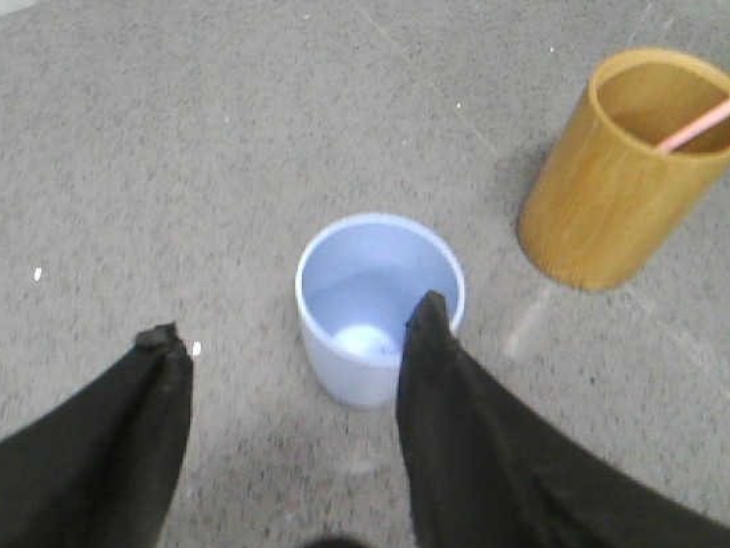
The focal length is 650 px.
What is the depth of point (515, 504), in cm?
7.7
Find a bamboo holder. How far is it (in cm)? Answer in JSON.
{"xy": [620, 169], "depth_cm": 33.0}
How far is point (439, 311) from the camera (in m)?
0.114
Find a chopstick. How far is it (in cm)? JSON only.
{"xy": [696, 129], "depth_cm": 34.3}
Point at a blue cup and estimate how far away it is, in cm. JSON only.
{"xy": [379, 302], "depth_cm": 38.0}
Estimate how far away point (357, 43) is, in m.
0.551
